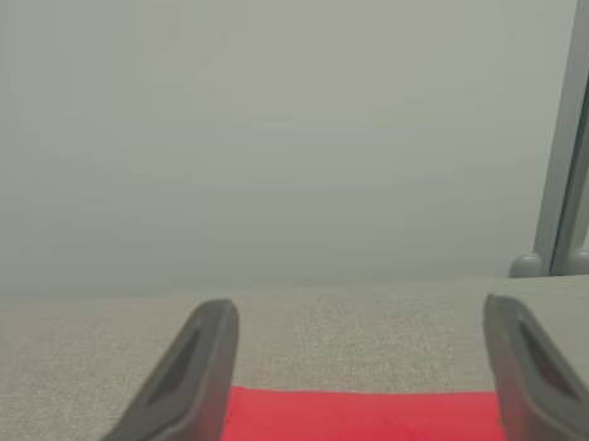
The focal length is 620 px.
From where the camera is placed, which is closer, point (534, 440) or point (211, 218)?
point (534, 440)

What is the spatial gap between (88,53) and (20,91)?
0.08m

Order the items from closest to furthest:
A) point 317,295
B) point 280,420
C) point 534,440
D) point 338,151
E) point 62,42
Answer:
1. point 534,440
2. point 280,420
3. point 317,295
4. point 62,42
5. point 338,151

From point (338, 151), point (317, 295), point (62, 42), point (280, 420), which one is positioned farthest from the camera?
point (338, 151)

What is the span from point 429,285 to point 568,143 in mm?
358

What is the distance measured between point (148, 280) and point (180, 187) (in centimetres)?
12.1

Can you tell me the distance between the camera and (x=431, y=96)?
2.191ft

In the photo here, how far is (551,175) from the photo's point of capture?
2.339 ft

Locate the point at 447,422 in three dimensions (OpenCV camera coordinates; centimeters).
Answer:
(7.2, 9.7, 28.3)

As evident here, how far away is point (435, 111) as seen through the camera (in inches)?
26.57

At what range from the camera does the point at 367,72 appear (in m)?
0.66

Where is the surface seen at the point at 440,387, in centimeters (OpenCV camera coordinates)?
(8.0, 9.2, 32.8)

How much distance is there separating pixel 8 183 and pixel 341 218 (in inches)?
13.93

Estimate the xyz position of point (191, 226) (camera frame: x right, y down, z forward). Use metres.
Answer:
(-0.114, 0.008, 0.718)

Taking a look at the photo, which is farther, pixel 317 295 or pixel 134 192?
pixel 134 192

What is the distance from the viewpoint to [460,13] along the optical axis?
633mm

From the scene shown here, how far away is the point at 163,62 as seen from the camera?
0.64m

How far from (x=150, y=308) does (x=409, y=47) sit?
0.38 metres

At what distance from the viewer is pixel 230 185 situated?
69.9 cm

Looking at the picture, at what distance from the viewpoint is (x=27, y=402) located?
0.35 meters

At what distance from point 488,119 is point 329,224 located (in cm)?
21.6

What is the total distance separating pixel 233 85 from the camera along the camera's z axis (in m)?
0.66

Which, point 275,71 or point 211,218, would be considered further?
point 211,218
